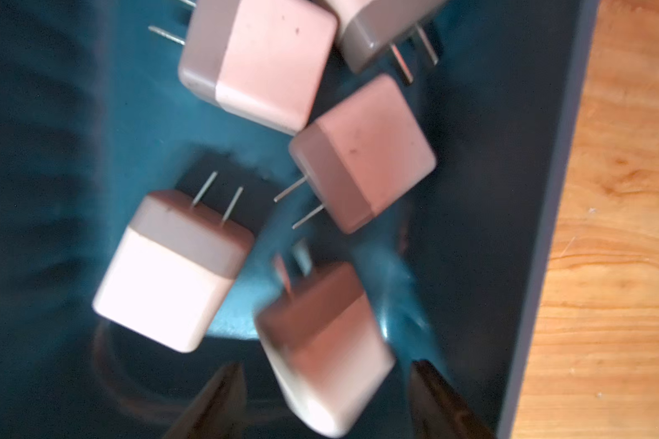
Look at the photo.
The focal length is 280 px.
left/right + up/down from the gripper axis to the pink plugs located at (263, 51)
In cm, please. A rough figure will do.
left 2, then up 9
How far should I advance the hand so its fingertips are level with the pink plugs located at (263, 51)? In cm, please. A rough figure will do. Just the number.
5
